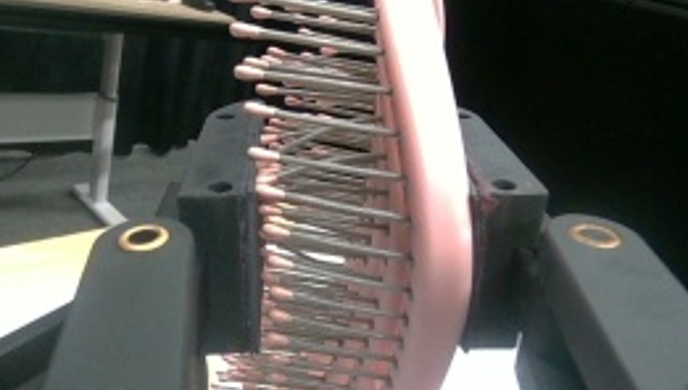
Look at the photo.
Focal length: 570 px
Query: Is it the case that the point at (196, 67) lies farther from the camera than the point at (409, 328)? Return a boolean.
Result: True
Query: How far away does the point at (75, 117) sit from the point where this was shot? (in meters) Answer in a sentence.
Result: As far as I can tell, the point at (75, 117) is 1.69 metres from the camera.
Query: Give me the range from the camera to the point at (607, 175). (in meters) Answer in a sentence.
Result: Seen from the camera, the point at (607, 175) lies at a depth of 1.15 metres.
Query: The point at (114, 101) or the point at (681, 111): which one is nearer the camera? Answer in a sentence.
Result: Between the point at (681, 111) and the point at (114, 101), the nearer to the camera turns out to be the point at (681, 111).
